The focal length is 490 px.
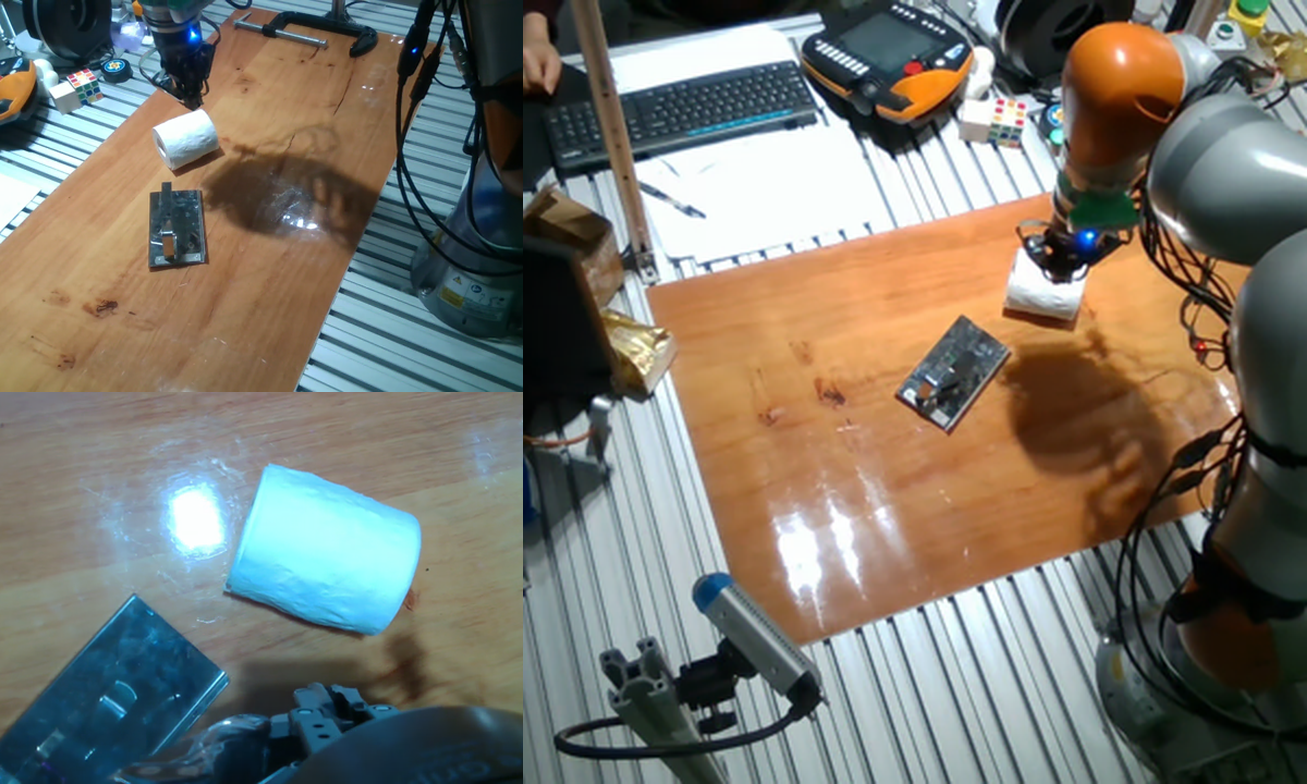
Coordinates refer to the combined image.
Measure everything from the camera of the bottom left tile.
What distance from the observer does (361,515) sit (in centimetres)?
31.7

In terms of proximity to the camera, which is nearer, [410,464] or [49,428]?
[49,428]

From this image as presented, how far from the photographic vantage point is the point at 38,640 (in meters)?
0.38

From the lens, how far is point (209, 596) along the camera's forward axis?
388 millimetres

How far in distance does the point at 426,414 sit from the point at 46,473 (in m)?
0.30

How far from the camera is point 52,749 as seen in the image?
0.37 meters

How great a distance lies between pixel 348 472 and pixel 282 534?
4.89 inches

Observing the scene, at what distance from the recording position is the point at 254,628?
0.39 metres

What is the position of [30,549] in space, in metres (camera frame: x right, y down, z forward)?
(-0.179, -0.030, 0.375)

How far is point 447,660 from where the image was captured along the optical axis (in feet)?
1.34

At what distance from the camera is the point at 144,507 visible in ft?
1.26

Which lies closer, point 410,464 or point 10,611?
point 10,611

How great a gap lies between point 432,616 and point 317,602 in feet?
0.42

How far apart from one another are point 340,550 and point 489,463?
0.18m

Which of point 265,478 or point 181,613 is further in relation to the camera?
point 181,613

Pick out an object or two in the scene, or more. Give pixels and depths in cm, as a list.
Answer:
- holder (102, 708): 37.7 cm
- toilet paper (327, 550): 30.9 cm

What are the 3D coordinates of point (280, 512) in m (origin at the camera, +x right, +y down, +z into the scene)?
(0.012, -0.047, 0.305)

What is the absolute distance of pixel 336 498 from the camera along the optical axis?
0.32m
